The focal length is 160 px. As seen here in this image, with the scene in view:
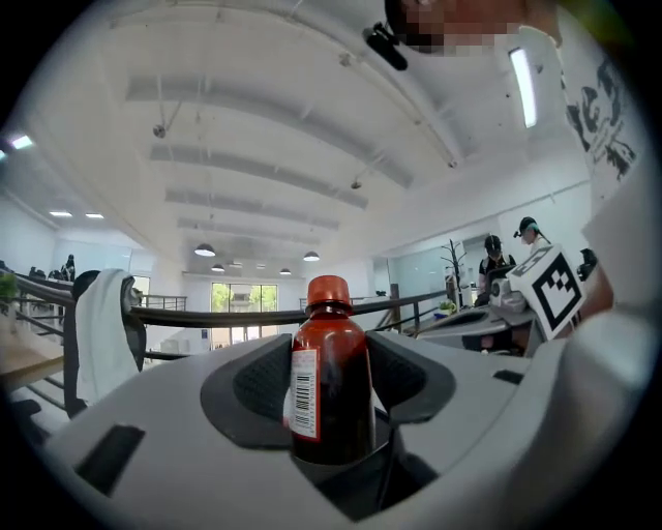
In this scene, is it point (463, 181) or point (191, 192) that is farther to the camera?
point (191, 192)

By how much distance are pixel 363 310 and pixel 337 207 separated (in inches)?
165.97

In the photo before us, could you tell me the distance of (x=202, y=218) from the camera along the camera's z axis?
4.176 meters

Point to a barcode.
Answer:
(303, 392)

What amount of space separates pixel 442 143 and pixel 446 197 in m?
1.293

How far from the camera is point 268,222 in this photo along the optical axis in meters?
4.973

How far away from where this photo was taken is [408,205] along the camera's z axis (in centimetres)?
377.8

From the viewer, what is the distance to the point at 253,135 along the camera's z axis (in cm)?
220.5

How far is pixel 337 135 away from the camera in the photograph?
2322 mm

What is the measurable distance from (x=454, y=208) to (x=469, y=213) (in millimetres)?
345

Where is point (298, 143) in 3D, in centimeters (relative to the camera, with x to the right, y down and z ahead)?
(-60.2, -226.8, 253.9)

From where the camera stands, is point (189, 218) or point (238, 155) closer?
point (238, 155)

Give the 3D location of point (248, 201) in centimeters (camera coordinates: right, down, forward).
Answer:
(-239.0, -178.3, 413.5)

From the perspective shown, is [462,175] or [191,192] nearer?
[462,175]

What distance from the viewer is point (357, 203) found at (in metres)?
4.546

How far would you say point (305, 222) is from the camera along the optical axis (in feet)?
16.934

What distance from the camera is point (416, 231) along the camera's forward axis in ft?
11.980

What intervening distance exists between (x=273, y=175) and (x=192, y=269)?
5.303 meters

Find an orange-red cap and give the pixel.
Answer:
(329, 292)
